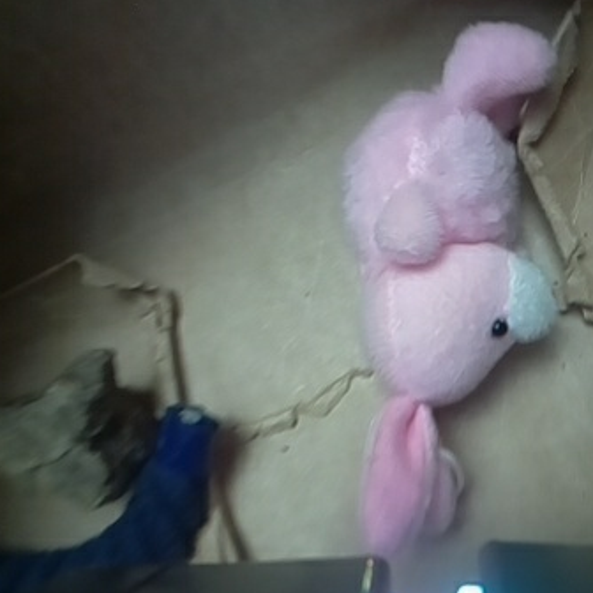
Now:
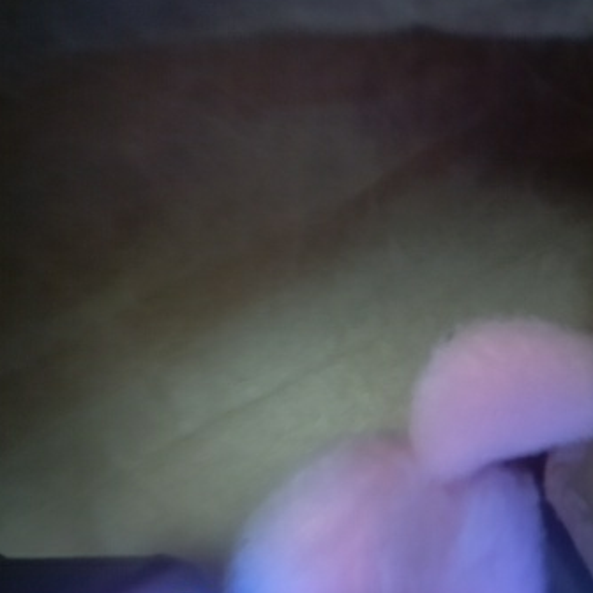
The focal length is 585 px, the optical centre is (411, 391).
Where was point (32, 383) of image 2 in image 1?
[212, 99]
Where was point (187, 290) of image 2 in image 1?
[311, 47]
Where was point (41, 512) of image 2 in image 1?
[208, 183]
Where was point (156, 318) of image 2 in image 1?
[290, 64]
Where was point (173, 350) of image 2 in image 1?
[298, 86]
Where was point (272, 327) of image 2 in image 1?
[360, 76]
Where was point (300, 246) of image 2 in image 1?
[381, 27]
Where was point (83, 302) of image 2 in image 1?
[248, 49]
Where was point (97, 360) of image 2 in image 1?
[252, 88]
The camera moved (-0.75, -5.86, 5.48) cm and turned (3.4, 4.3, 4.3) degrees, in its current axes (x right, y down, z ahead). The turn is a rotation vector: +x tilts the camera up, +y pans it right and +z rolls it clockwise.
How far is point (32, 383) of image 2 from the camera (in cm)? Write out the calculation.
Same point in image 1: (212, 99)
Lens distortion: too large to triangulate
Depth by eye: about 8.5 cm
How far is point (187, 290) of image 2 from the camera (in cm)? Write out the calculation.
Same point in image 1: (311, 47)
Lens distortion: too large to triangulate
Depth by eye: about 8.7 cm
